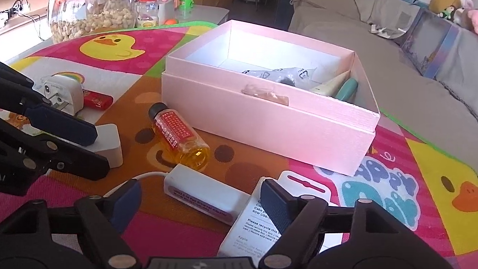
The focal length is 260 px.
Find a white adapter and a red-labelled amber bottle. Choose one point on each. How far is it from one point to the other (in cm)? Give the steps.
White adapter: at (204, 198), depth ≈ 17.0 cm
Red-labelled amber bottle: at (179, 136), depth ≈ 20.6 cm
Gap across the image ≈ 4.4 cm
Depth gap = 20.6 - 17.0 = 3.6 cm
Straight-line distance = sqrt(gap across the image^2 + depth gap^2) = sqrt(4.4^2 + 3.6^2) = 5.7 cm
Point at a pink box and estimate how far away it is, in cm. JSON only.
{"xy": [267, 124], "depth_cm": 22.3}
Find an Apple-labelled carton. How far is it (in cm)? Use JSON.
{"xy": [253, 223], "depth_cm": 14.6}
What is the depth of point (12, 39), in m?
1.674
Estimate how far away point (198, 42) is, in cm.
29.0
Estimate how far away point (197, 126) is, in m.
0.258
